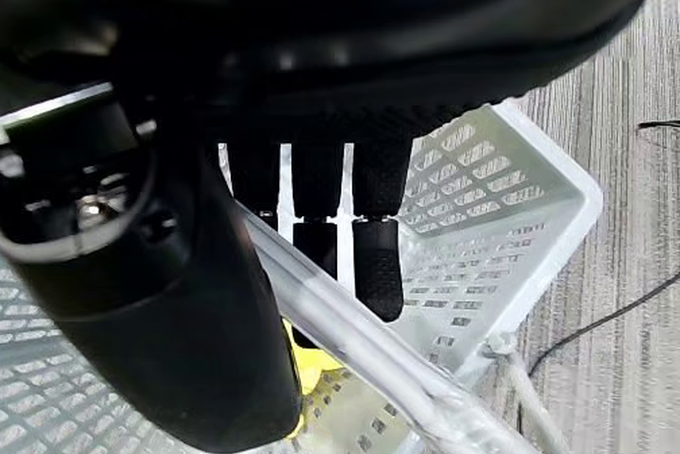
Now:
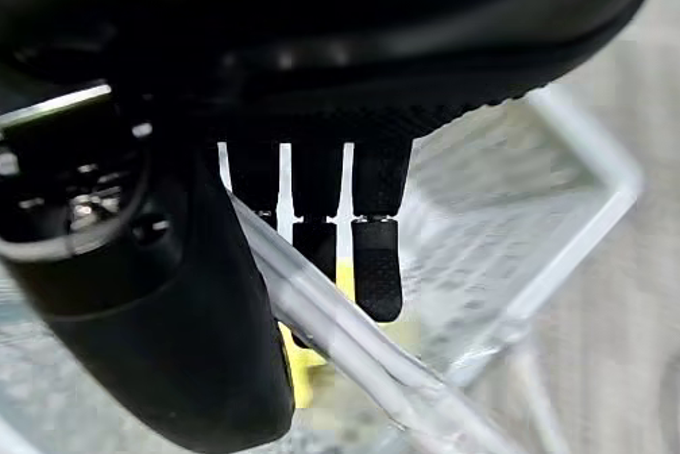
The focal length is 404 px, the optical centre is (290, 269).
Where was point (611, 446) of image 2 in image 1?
hidden
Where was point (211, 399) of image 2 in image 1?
on the gripper
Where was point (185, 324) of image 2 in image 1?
on the gripper
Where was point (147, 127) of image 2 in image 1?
on the gripper
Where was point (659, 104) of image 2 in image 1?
[581, 129]
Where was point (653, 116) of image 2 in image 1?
[574, 140]
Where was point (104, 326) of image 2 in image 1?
on the gripper
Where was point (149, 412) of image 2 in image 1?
on the gripper
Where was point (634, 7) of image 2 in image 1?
on the gripper
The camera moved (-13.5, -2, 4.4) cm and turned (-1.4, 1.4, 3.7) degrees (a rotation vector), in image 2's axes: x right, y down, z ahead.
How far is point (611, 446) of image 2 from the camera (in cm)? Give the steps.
Same point in image 1: hidden, so can't triangulate
Depth by eye ≈ 50.9 cm
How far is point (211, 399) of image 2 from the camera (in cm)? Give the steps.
Same point in image 1: it moves with the camera, so can't triangulate
Depth by eye ≈ 7.8 cm
